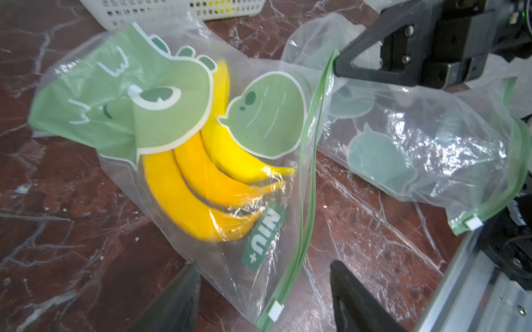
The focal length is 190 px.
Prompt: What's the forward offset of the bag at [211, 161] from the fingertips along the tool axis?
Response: about 11.5 centimetres

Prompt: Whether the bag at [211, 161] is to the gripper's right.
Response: no

